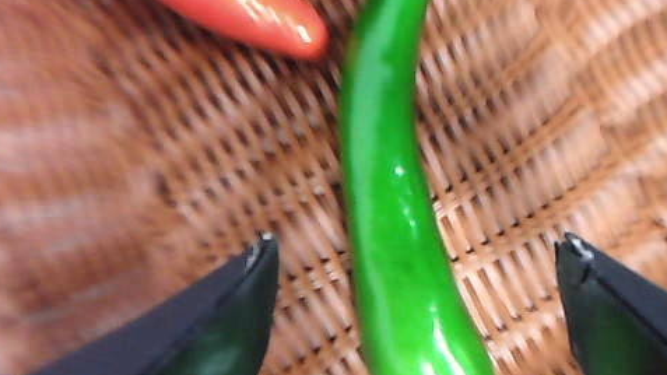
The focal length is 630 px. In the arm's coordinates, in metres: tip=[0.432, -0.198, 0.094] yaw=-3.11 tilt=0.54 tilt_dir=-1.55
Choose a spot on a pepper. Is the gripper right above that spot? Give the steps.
Pepper: at (403, 269)
Going straight down, the gripper lands at: (423, 272)
Gap right in the picture ≈ -0.006 m
Gap up in the picture ≈ 0.001 m
Picture right, in the arm's axes = (cos(yaw), sin(yaw)) = (cos(-3.11), sin(-3.11)) = (-1.000, -0.032)
Picture up, in the arm's axes = (-sin(yaw), cos(yaw)) = (0.032, -1.000)
Move = gap right × picture right + gap up × picture up = -0.006 × (-1.000, -0.032) + 0.001 × (0.032, -1.000) = (0.006, -0.001) m
New position = tip + move = (0.432, -0.198) + (0.006, -0.001) = (0.438, -0.199) m
Length of the move = √(0.006² + (-0.001)²) = 0.006 m
Lined up (within 0.02 m)? 0.006 < 0.02, so yes
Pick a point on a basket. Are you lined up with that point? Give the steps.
Basket: at (634, 143)
Going straight down, the gripper lands at: (423, 272)
Gap right in the picture ≈ 0.064 m
Gap up in the picture ≈ 0.037 m
Picture right, in the arm's axes = (cos(yaw), sin(yaw)) = (cos(-3.11), sin(-3.11)) = (-1.000, -0.032)
Picture up, in the arm's axes = (-sin(yaw), cos(yaw)) = (0.032, -1.000)
Move = gap right × picture right + gap up × picture up = 0.064 × (-1.000, -0.032) + 0.037 × (0.032, -1.000) = (-0.063, -0.039) m
New position = tip + move = (0.432, -0.198) + (-0.063, -0.039) = (0.369, -0.237) m
Length of the move = √((-0.063)² + (-0.039)²) = 0.074 m
Lined up (within 0.02 m)? 0.074 ≥ 0.02, so no
